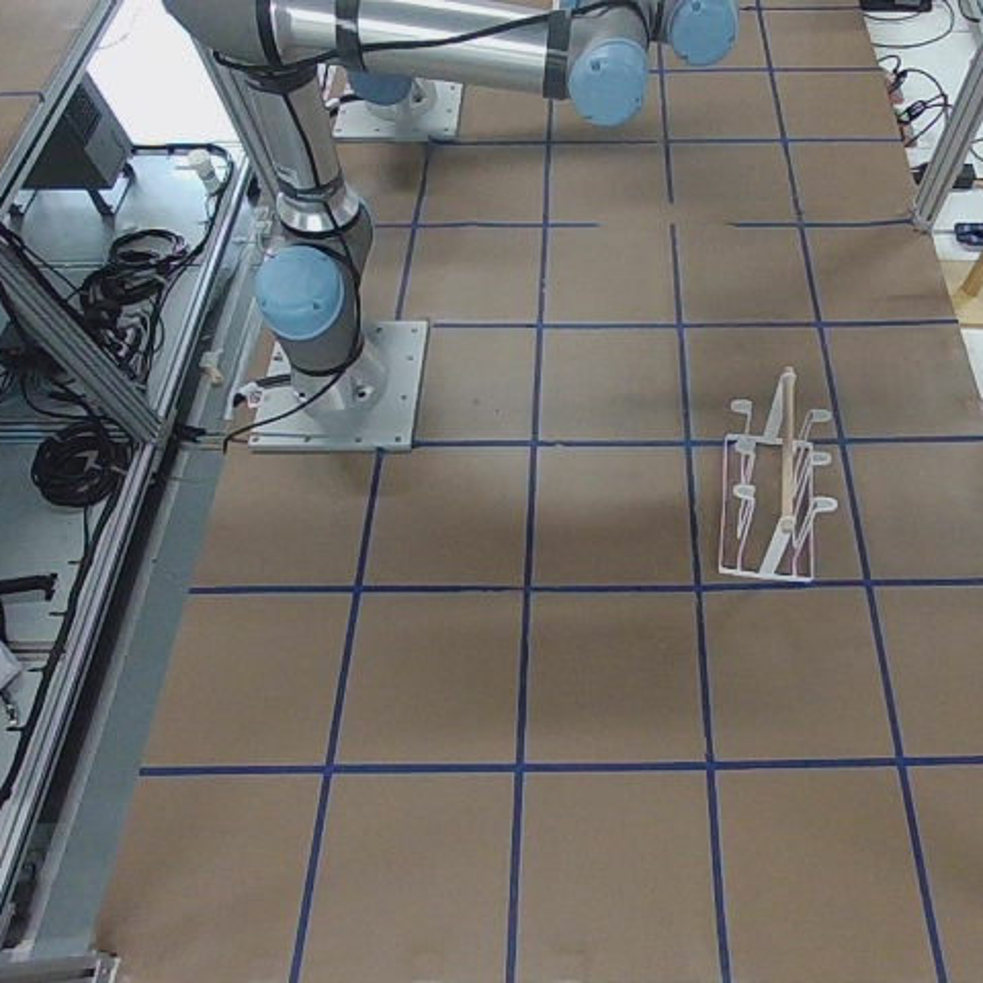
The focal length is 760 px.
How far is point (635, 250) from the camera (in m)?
1.390
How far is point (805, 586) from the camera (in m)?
1.058
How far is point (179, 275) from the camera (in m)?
2.255
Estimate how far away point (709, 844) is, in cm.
89.9
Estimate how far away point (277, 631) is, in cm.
103.0
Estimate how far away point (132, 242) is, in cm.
230.3
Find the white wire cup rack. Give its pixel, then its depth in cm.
(768, 506), 111.8 cm
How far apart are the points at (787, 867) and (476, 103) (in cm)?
151.7
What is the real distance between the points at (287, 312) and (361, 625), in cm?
43.5
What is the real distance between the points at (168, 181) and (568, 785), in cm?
244.3
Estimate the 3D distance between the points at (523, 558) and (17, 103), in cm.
148.9
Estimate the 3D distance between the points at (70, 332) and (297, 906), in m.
1.389
